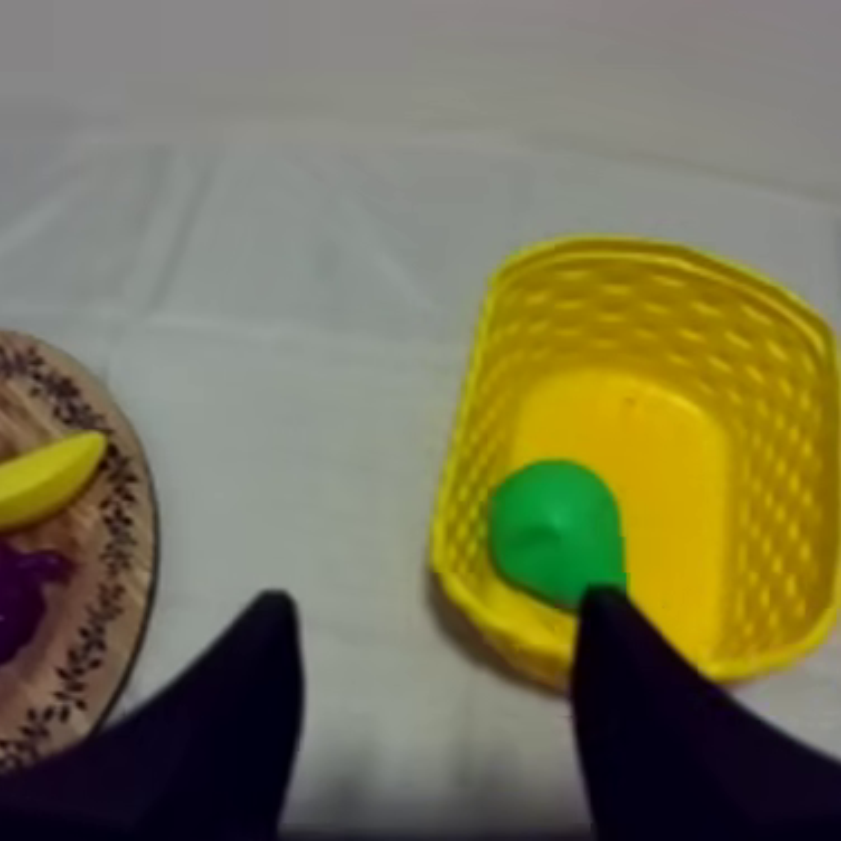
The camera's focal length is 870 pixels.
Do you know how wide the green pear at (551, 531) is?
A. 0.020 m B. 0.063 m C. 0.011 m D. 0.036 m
B
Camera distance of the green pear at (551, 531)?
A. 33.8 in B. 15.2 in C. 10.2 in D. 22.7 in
B
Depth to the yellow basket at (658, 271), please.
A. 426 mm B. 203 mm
A
